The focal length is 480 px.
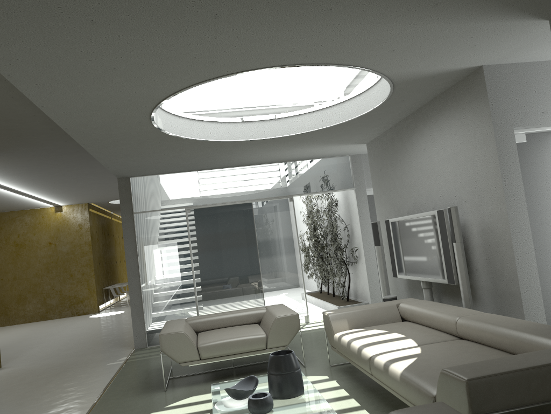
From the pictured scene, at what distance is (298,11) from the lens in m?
2.89

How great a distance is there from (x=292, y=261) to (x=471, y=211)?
11.9 feet

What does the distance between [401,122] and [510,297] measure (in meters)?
2.67

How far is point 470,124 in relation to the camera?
4.64 meters

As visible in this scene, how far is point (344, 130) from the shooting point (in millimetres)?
6285

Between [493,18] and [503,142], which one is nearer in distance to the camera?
[493,18]

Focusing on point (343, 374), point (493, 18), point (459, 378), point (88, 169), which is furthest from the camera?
point (88, 169)

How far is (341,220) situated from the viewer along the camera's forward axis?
28.4 feet

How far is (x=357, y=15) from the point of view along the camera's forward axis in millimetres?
3050

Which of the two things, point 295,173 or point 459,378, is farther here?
point 295,173

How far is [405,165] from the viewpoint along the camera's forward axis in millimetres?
6163

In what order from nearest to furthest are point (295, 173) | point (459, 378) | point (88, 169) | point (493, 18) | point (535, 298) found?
1. point (459, 378)
2. point (493, 18)
3. point (535, 298)
4. point (295, 173)
5. point (88, 169)

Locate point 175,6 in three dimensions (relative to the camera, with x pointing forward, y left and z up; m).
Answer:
(2.65, 0.56, 1.11)

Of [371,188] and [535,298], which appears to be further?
[371,188]

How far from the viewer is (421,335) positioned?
397 cm

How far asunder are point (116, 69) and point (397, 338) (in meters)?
3.03

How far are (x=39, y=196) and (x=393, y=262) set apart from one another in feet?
31.4

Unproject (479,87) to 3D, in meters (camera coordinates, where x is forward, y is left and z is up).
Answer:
(4.43, -1.90, 1.11)

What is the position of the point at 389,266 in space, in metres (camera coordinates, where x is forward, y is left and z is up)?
(7.09, -1.69, -0.88)

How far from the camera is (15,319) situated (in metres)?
13.8

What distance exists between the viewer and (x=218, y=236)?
25.4 ft

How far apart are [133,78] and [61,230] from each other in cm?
1196

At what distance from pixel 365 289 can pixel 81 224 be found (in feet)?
31.3
